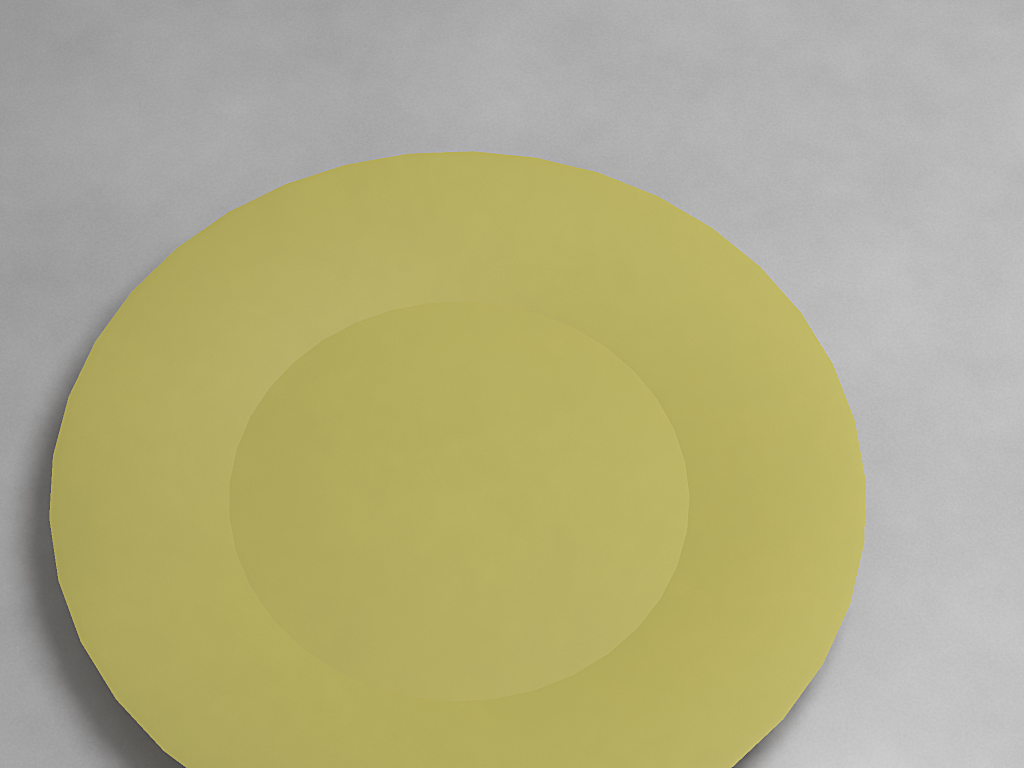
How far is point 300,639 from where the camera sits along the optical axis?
0.617 metres

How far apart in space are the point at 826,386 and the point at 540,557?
0.340ft

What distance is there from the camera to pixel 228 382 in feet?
2.166

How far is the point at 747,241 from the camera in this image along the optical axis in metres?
0.704

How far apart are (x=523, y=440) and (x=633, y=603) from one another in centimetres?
6.4

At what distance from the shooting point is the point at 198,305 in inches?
26.33

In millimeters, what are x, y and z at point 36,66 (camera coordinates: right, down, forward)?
(-164, -110, 738)

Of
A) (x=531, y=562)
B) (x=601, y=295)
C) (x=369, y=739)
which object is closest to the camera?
(x=369, y=739)

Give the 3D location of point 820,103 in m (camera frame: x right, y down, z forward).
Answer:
(0.107, -0.097, 0.737)

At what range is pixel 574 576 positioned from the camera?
63.0cm

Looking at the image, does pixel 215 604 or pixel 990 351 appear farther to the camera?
pixel 990 351

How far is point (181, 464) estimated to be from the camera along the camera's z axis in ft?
2.108

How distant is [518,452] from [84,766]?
159 millimetres

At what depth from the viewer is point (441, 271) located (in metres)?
0.685

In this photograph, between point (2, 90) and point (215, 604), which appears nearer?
point (215, 604)

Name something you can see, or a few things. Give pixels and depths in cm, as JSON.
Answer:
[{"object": "plate", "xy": [457, 480], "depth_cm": 64.7}]

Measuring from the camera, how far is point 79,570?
614mm

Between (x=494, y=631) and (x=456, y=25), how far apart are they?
0.239m
